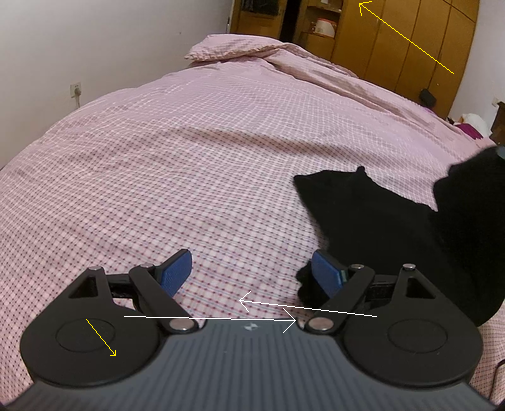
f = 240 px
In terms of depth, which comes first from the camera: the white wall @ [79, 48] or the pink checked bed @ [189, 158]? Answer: The closer one is the pink checked bed.
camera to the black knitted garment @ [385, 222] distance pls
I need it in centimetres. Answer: It's about 27.9 cm away.
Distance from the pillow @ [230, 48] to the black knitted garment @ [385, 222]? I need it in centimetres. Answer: Around 89.6 cm, point to point.
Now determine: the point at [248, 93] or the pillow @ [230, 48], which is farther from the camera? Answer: The pillow @ [230, 48] lies farther out.
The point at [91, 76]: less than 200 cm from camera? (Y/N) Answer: Y.
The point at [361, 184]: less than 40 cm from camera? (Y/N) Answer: Y.
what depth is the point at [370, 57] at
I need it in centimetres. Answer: Estimated at 205.9 cm.
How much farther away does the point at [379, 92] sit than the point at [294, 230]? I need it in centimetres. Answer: The point at [379, 92] is 59.3 cm farther back.
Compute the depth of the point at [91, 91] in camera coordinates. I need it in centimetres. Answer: Depth: 121.9 cm.
